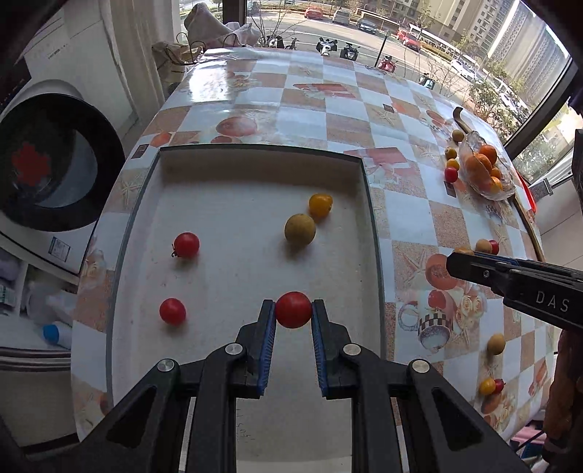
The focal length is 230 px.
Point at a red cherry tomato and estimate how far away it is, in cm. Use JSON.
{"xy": [292, 307], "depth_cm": 11.2}
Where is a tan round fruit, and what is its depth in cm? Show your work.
Pixel: (300, 227)
Edge pixels: (300, 213), (300, 245)
Apparent span = 245 − 213 = 32 px
Real span ≈ 2.5 cm
Distance = focal length × real span / apparent span = 230 × 2.5 / 32 = 18.0 cm
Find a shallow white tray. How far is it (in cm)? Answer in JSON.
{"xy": [235, 197], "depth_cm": 20.7}
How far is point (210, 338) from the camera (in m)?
0.159
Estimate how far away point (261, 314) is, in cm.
10.5
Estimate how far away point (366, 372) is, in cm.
6.5
